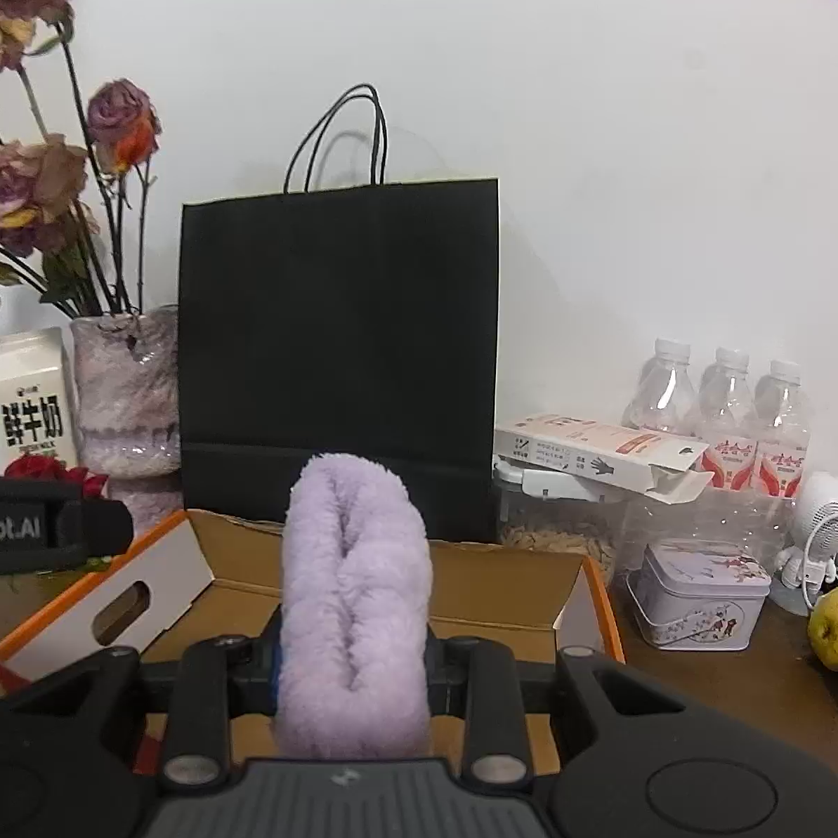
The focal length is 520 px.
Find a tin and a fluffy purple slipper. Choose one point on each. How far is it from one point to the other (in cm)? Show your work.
Tin: pixel (698, 591), depth: about 31.5 cm
Fluffy purple slipper: pixel (355, 605), depth: about 10.5 cm
Difference across the image: about 25.9 cm
Depth difference = 31.5 - 10.5 = 21.0 cm
Total distance = sqrt(difference across the image^2 + depth difference^2) = sqrt(25.9^2 + 21.0^2) = 33.3 cm
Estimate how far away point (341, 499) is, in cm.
13.7
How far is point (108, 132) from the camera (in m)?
0.27
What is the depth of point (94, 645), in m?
0.30
